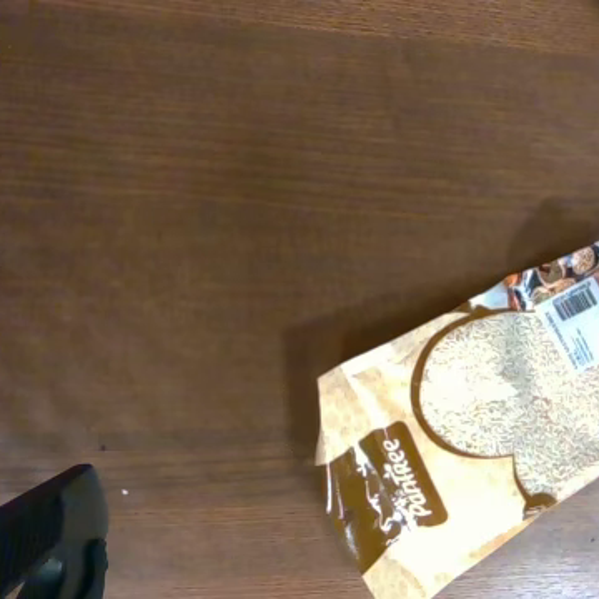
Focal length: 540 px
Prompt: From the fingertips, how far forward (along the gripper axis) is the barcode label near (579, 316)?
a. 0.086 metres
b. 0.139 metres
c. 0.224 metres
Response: c

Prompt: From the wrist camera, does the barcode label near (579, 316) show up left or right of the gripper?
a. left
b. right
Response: b

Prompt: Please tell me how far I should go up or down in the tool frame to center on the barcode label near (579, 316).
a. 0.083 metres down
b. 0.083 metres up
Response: a

